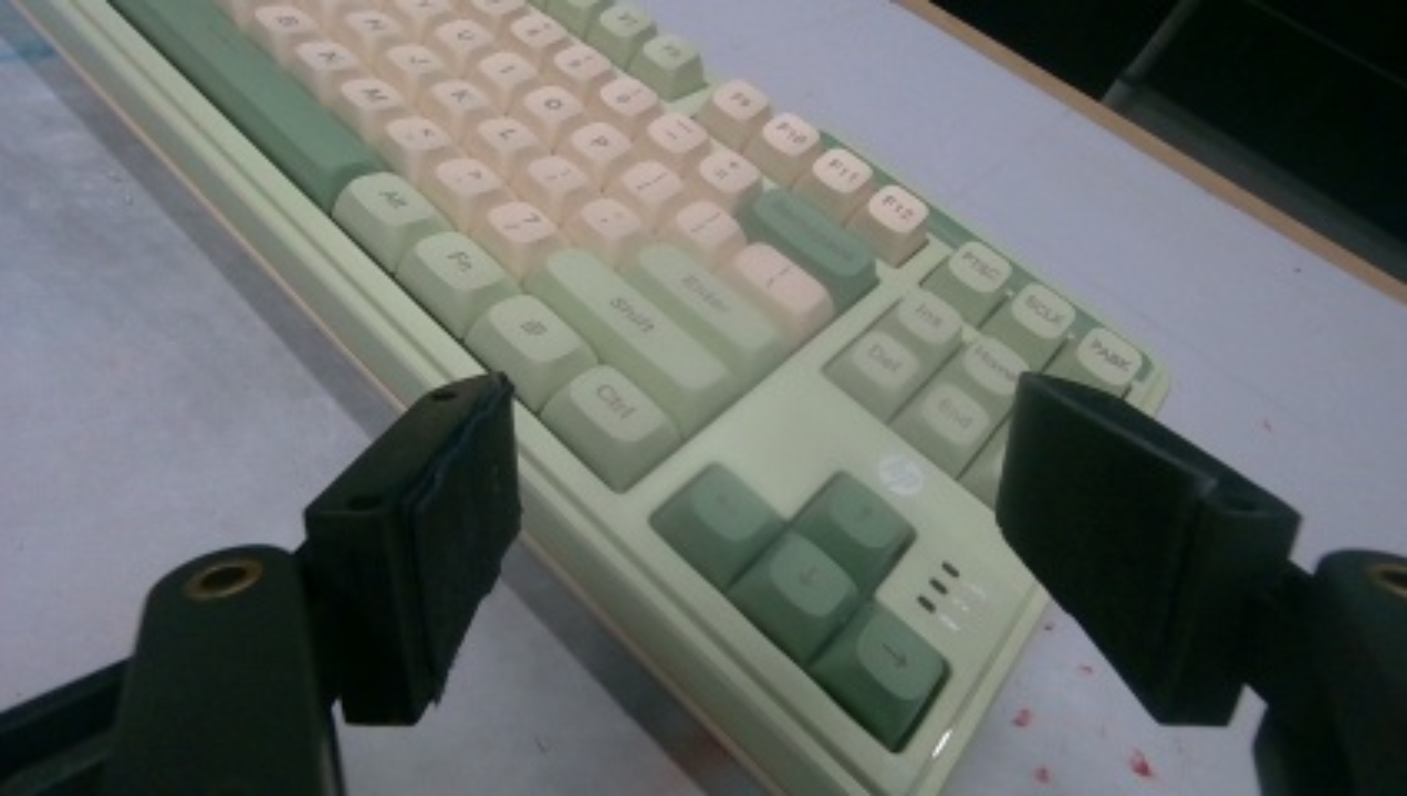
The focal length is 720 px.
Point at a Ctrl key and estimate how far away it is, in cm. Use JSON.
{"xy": [602, 416], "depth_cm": 13.7}
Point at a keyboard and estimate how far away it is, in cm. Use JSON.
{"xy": [539, 207], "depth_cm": 17.3}
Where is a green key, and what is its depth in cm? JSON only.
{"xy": [300, 137], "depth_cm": 16.4}
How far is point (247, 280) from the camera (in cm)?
16.9
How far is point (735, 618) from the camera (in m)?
0.124
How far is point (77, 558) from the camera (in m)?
0.123
